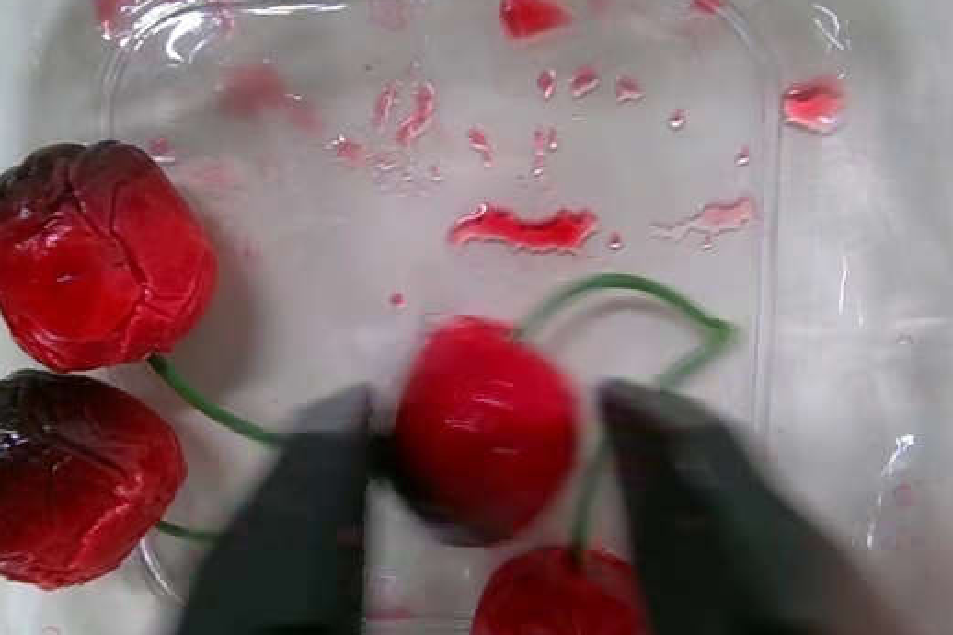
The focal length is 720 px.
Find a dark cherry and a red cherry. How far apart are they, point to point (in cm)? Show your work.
Dark cherry: at (96, 260), depth: about 9.2 cm
Red cherry: at (59, 472), depth: about 9.7 cm
Difference across the image: about 2.9 cm
Depth difference = 9.7 - 9.2 = 0.5 cm
Distance = sqrt(difference across the image^2 + depth difference^2) = sqrt(2.9^2 + 0.5^2) = 2.9 cm
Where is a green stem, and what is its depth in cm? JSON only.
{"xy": [194, 398], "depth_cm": 11.5}
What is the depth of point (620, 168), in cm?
10.8
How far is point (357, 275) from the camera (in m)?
0.112
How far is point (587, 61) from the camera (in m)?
0.106
